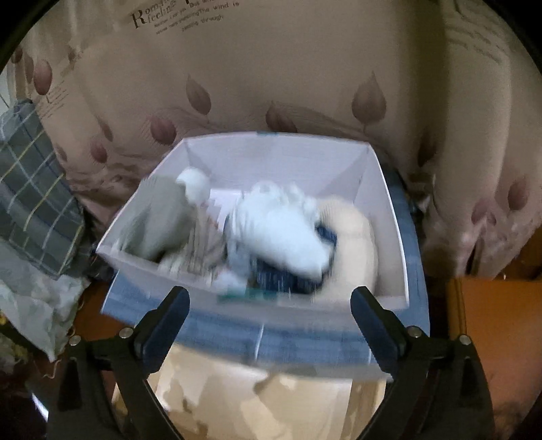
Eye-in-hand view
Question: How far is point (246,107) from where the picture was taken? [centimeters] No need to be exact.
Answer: About 31 cm.

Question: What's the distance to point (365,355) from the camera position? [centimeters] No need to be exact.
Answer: About 18 cm.

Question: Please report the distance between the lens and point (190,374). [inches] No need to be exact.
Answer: About 11 in.

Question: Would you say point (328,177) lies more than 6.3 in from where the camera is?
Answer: Yes.

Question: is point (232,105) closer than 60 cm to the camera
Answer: Yes.

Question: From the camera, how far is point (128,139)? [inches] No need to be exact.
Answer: About 15 in.

